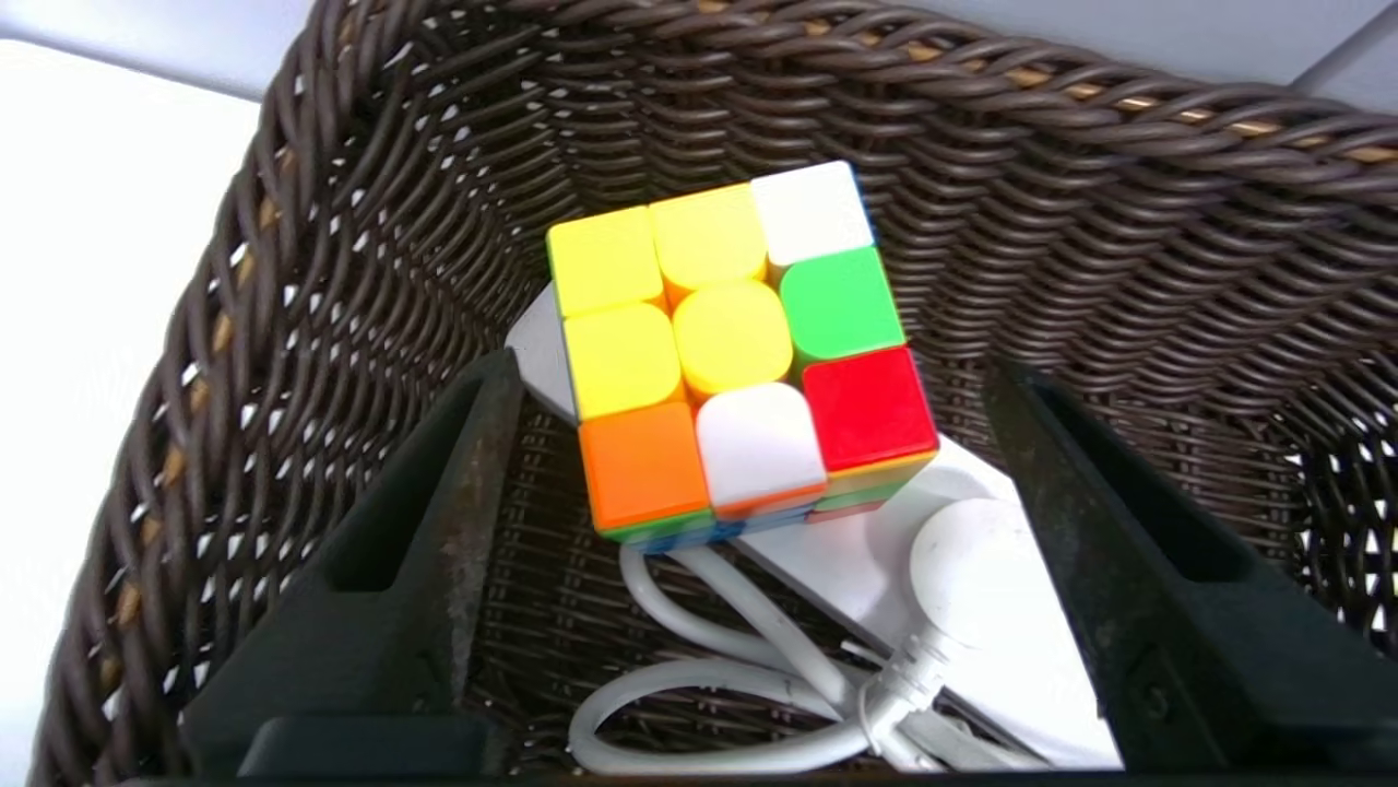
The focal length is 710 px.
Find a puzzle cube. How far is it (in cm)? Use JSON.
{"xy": [733, 340], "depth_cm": 11.8}
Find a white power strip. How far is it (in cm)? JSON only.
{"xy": [873, 568], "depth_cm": 15.5}
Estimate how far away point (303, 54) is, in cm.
13.1
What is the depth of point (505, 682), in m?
0.194
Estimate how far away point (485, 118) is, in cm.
15.5
